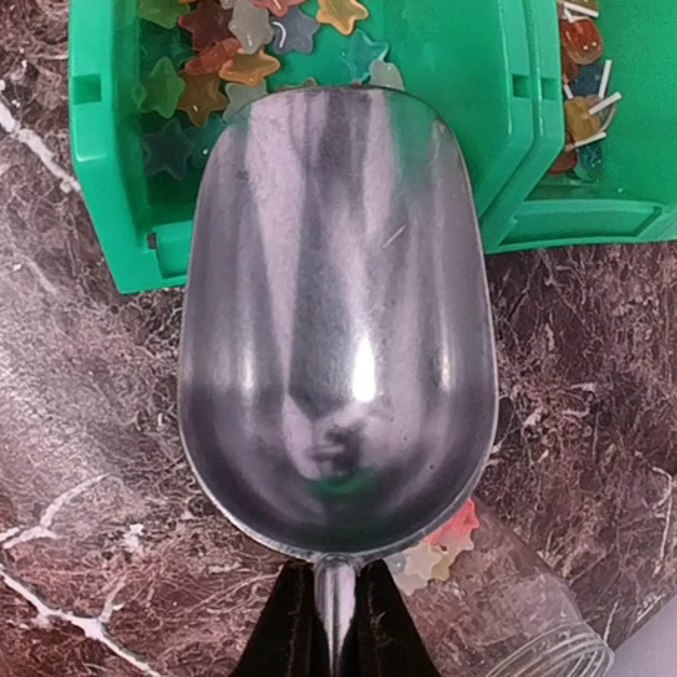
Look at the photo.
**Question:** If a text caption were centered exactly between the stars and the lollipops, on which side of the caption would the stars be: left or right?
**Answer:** Left.

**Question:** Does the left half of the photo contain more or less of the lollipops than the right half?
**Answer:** Less.

